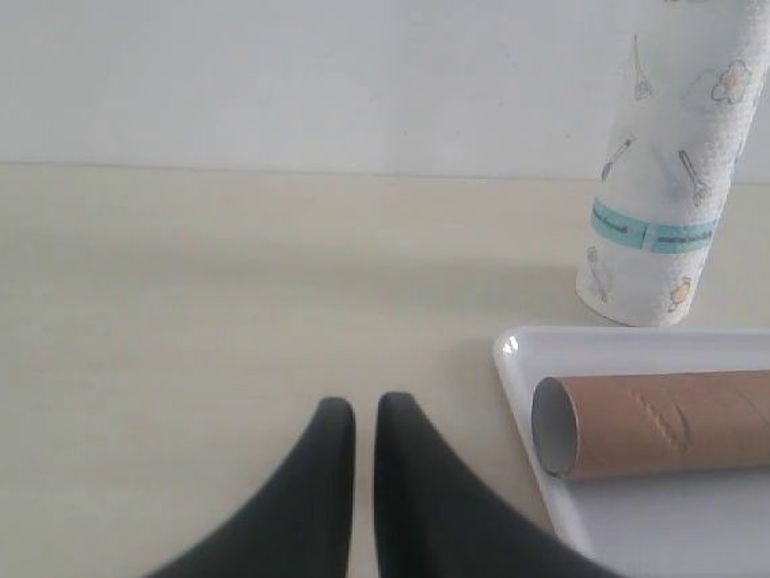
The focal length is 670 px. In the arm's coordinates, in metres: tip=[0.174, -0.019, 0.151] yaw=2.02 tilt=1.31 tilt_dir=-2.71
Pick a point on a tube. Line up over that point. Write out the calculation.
Tube: pixel (679, 425)
Going straight down, the gripper lands: below the image
Gap right in the image ≈ 0.160 m
Gap up in the image ≈ 0.150 m
Image right, in the arm's axes = (cos(yaw), sin(yaw)) = (cos(2.02), sin(2.02)) = (-0.434, 0.901)
Image up, in the arm's axes = (-sin(yaw), cos(yaw)) = (-0.901, -0.434)
Move = gap right × image right + gap up × image up = 0.160 × (-0.434, 0.901) + 0.150 × (-0.901, -0.434) = (-0.205, 0.079) m
New position = tip + move = (0.174, -0.019) + (-0.205, 0.079) = (-0.031, 0.060) m
Length of the move = √((-0.205)² + 0.079²) = 0.220 m
Lined up already (within 0.02 m)? 0.220 ≥ 0.02, so no
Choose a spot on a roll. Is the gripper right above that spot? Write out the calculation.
Roll: pixel (671, 163)
Going straight down, the gripper lands: below the image
Gap right in the image ≈ 0.192 m
Gap up in the image ≈ 0.306 m
Image right, in the arm's axes = (cos(yaw), sin(yaw)) = (cos(2.02), sin(2.02)) = (-0.434, 0.901)
Image up, in the arm's axes = (-sin(yaw), cos(yaw)) = (-0.901, -0.434)
Move = gap right × image right + gap up × image up = 0.192 × (-0.434, 0.901) + 0.306 × (-0.901, -0.434) = (-0.359, 0.040) m
New position = tip + move = (0.174, -0.019) + (-0.359, 0.040) = (-0.185, 0.021) m
Length of the move = √((-0.359)² + 0.040²) = 0.361 m
Lined up (within 0.02 m)? 0.361 ≥ 0.02, so no
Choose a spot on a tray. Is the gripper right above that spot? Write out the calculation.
Tray: pixel (694, 544)
Going straight down, the gripper lands: below the image
Gap right in the image ≈ 0.167 m
Gap up in the image ≈ 0.113 m
Image right, in the arm's axes = (cos(yaw), sin(yaw)) = (cos(2.02), sin(2.02)) = (-0.434, 0.901)
Image up, in the arm's axes = (-sin(yaw), cos(yaw)) = (-0.901, -0.434)
Move = gap right × image right + gap up × image up = 0.167 × (-0.434, 0.901) + 0.113 × (-0.901, -0.434) = (-0.174, 0.101) m
New position = tip + move = (0.174, -0.019) + (-0.174, 0.101) = (0.000, 0.082) m
Length of the move = √((-0.174)² + 0.101²) = 0.201 m
Lined up (within 0.02 m)? 0.201 ≥ 0.02, so no
